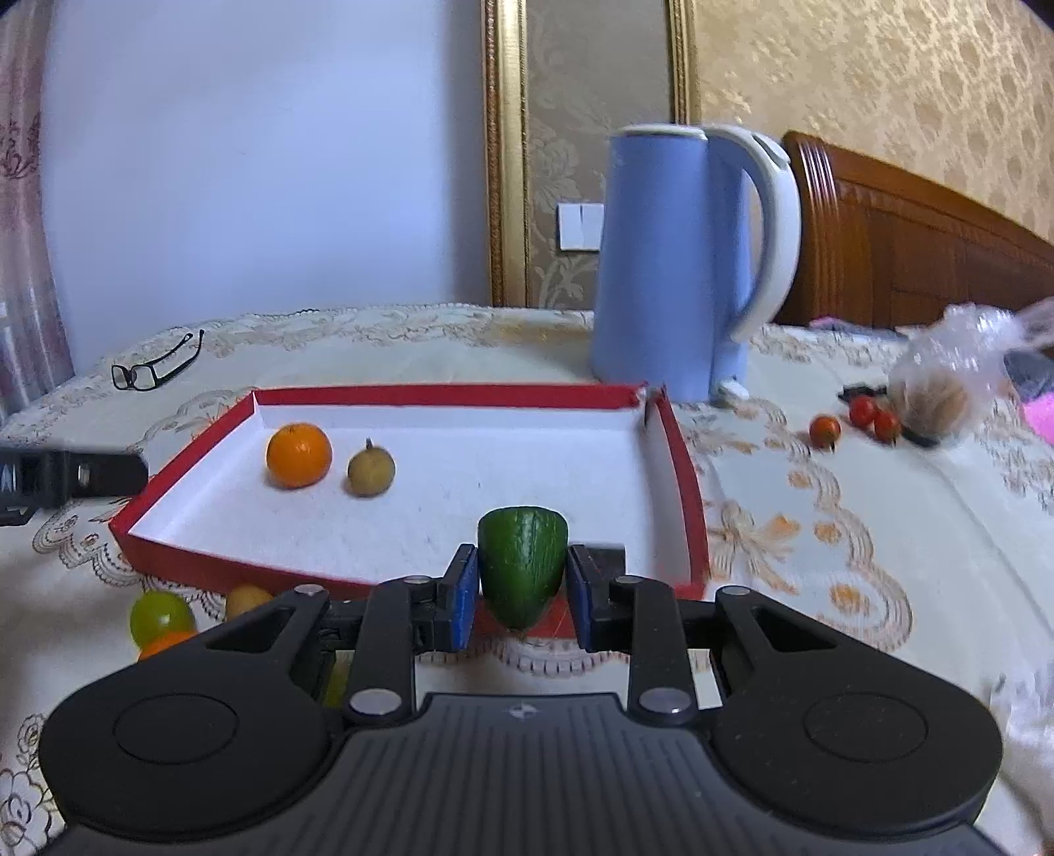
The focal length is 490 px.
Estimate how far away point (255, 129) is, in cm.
80.3
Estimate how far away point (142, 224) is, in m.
0.86
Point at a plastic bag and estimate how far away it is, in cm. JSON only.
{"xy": [931, 396], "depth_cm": 30.1}
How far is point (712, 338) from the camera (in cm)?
37.9
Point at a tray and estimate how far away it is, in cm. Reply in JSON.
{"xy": [601, 455], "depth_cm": 32.6}
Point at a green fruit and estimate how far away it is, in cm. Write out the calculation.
Pixel: (525, 539)
Edges: (523, 506), (523, 629)
Size in pixels = 629 - 506 = 123 px
Physical size ≈ 3.5 cm
Distance from the camera = focal length * physical size / size in pixels = 490 * 3.5 / 123 = 13.9 cm
